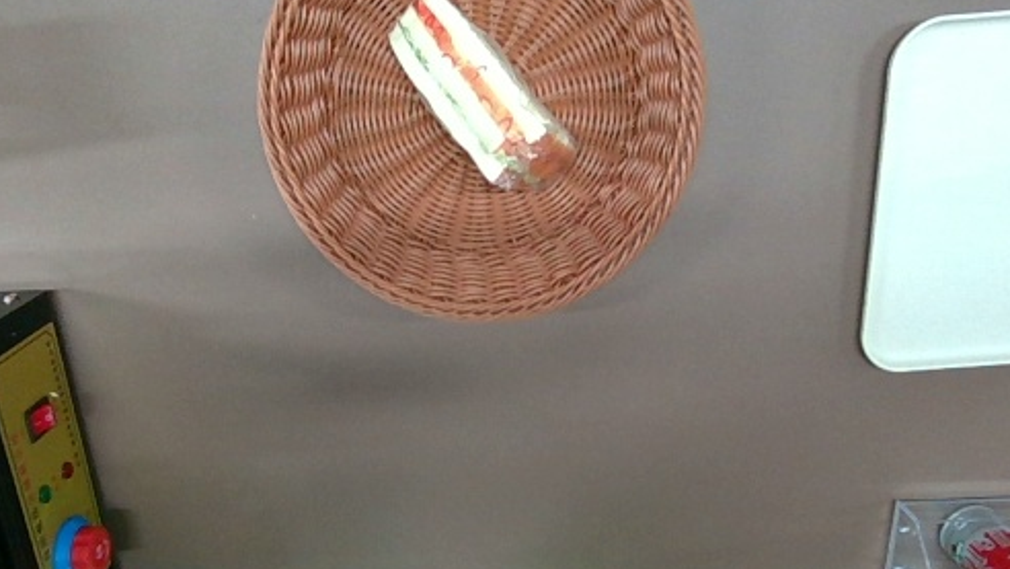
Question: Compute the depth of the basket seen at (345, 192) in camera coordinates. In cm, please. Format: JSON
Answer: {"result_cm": 58.3}

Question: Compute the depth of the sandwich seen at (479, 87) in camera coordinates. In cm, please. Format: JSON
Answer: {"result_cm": 47.6}

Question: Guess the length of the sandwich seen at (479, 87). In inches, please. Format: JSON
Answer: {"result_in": 5.7}

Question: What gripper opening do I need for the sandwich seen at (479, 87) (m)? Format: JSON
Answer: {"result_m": 0.054}

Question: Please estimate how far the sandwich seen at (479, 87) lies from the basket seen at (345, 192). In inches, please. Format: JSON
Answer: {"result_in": 5.9}

